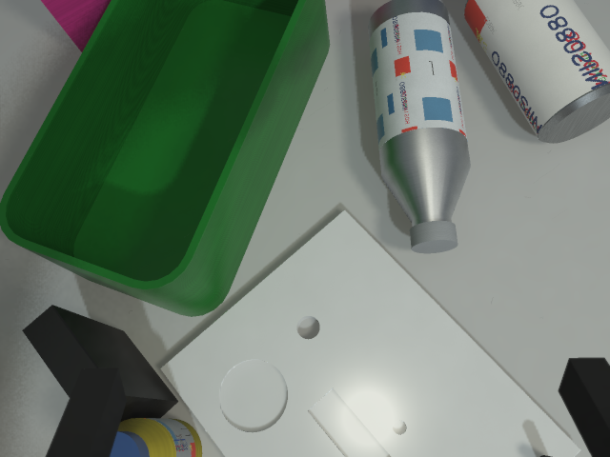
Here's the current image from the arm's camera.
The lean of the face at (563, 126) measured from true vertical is 0°.
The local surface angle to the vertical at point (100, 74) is 0°.
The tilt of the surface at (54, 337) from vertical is 90°.
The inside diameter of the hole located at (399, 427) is 9 millimeters.
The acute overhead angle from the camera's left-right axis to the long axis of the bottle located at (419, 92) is 88°.
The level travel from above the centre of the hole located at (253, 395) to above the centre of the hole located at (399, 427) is 97 millimeters.
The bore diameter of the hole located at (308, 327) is 16 millimeters.
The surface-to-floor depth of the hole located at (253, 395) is 3 millimeters.
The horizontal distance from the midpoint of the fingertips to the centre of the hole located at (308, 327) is 62 millimeters.
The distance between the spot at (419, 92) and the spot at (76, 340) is 260 millimeters.
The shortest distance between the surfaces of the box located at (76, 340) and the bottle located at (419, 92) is 187 millimeters.
